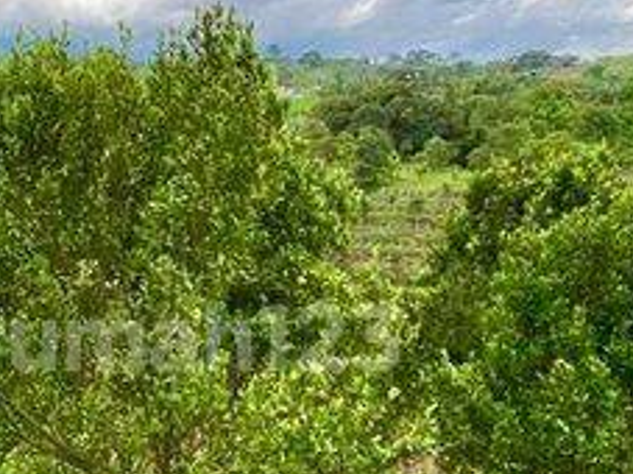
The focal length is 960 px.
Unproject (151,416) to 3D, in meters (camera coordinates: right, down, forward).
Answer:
(-2.00, 2.17, 11.34)

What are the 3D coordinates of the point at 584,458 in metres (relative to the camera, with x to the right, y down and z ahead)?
(3.85, 3.33, 15.02)

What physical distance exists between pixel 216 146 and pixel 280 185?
1534mm

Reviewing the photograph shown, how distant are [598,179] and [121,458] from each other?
10865 mm

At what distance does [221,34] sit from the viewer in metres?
12.2

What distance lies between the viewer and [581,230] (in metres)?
15.8

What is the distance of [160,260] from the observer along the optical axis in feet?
37.6

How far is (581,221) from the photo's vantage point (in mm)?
15846

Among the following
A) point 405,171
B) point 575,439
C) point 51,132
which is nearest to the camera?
point 51,132

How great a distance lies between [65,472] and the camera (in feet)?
42.6

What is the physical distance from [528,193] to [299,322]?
25.2 feet

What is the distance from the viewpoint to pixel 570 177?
19.0 meters

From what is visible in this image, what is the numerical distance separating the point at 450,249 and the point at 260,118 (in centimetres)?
910

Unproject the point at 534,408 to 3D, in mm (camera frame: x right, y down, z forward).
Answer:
(3180, 2636, 15266)

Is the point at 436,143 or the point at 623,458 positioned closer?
the point at 623,458

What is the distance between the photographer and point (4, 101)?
11.6 metres

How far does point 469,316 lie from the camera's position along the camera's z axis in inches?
753

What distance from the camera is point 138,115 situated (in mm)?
11987

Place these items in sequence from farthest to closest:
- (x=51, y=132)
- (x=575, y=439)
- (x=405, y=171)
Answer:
1. (x=405, y=171)
2. (x=575, y=439)
3. (x=51, y=132)

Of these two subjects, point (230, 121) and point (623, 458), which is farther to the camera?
point (623, 458)

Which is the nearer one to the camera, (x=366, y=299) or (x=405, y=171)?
(x=366, y=299)

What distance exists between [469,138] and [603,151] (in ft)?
216

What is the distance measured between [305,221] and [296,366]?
2.74 m
